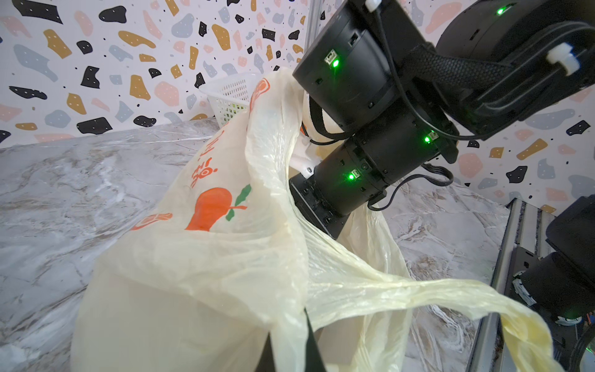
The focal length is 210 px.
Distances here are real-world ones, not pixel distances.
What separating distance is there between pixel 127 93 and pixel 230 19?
0.319 metres

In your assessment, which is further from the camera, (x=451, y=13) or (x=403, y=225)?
(x=451, y=13)

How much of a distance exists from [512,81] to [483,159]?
0.576 m

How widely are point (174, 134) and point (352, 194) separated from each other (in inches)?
19.74

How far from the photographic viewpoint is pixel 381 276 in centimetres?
11.8

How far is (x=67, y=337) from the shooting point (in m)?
0.199

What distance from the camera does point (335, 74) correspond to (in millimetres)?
127

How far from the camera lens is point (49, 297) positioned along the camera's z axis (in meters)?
0.221

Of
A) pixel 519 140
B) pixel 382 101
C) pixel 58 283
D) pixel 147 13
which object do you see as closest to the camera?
pixel 382 101

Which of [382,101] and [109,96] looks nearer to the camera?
[382,101]

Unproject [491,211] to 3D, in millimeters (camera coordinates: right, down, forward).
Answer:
(439, 30, 462)

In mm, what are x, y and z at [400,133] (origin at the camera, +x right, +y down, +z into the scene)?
(72, -40, 141)

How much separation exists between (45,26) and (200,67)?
0.900 ft

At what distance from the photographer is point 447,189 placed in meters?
0.502

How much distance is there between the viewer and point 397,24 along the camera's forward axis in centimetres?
11.8

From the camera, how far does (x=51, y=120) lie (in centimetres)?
43.2

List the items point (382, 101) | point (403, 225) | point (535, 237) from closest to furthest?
point (382, 101), point (403, 225), point (535, 237)

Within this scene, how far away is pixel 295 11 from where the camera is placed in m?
0.675

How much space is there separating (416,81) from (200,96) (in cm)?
62.4

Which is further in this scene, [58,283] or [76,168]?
[76,168]

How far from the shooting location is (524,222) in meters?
0.443

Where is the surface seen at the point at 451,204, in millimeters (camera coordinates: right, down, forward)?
(346, 15, 460)
